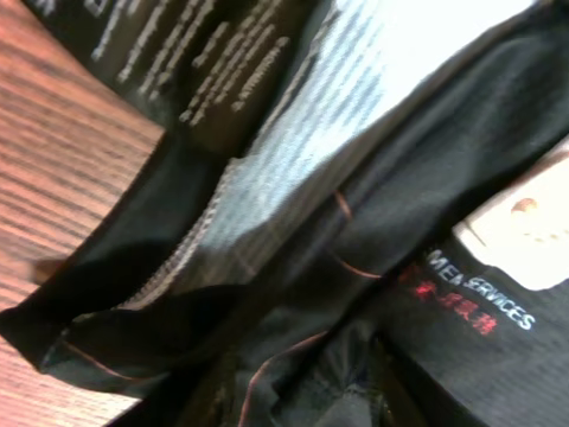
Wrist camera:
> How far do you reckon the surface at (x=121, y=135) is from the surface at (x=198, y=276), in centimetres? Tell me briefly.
I get 3.5cm.
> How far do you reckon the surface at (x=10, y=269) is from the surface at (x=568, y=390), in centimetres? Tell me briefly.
I get 14.6cm.
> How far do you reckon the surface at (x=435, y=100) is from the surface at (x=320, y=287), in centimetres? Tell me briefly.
I get 4.7cm.
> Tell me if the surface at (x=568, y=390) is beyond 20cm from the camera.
No
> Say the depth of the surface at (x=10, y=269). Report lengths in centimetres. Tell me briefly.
9.1cm or so.
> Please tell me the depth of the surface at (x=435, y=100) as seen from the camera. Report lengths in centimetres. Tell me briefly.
It's about 7.2cm away.
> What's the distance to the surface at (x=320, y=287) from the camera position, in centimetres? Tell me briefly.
8.8cm from the camera.
